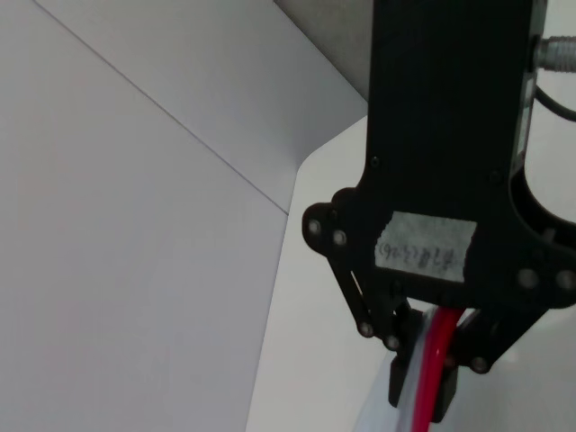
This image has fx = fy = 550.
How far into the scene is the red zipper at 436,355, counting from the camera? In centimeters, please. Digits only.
11.4
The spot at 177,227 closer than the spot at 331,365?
no
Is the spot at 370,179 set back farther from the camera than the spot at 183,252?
no
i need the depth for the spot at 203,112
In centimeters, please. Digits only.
46.1
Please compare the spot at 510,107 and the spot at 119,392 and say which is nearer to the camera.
spot at 510,107
